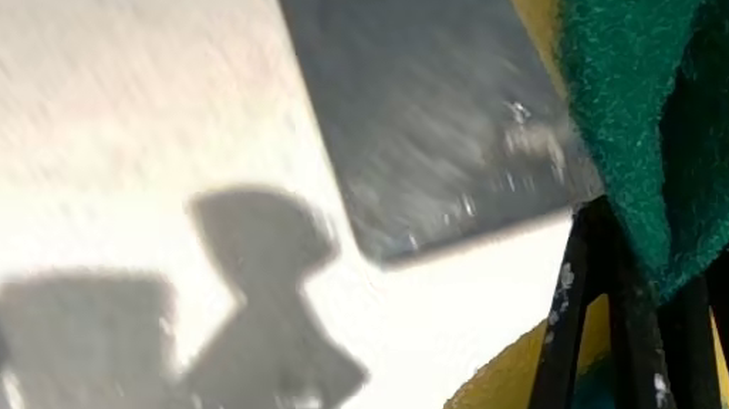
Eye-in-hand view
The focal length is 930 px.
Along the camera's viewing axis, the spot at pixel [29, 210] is 37 centimeters out.
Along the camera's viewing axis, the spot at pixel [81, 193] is 38 centimeters out.
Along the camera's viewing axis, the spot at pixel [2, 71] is 38 centimeters out.
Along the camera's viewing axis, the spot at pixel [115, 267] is 37 centimeters out.
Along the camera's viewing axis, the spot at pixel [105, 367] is 37 centimeters out.
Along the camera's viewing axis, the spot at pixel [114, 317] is 37 centimeters out.
